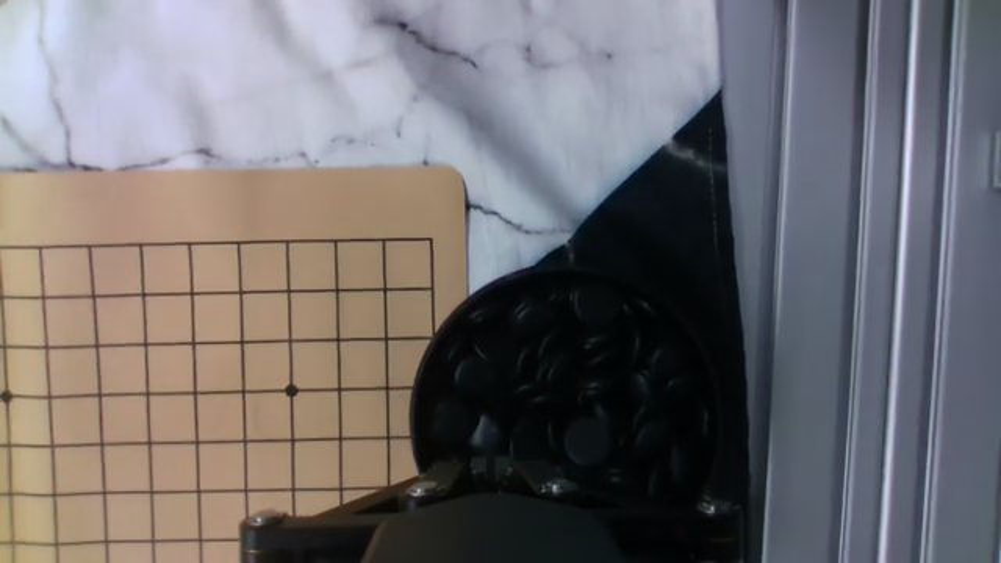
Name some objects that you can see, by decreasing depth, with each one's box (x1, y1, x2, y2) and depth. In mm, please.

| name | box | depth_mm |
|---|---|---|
| wooden go board | [0, 167, 466, 563] | 335 |
| black go stone | [510, 418, 549, 461] | 302 |
| black go stone | [565, 416, 612, 468] | 301 |
| black go stone | [540, 357, 577, 389] | 301 |
| black go stone | [454, 357, 497, 397] | 301 |
| black go stone | [432, 399, 474, 446] | 301 |
| black round bowl | [410, 269, 723, 504] | 300 |
| black go stone | [474, 330, 519, 366] | 300 |
| black go stone | [572, 283, 622, 328] | 299 |
| black go stone | [511, 300, 555, 339] | 299 |
| black go stone | [633, 418, 671, 461] | 296 |
| black go stone | [662, 375, 701, 414] | 296 |
| black go stone | [649, 346, 682, 385] | 296 |
| black go stone | [648, 454, 673, 500] | 295 |
| black go stone | [669, 443, 699, 497] | 293 |

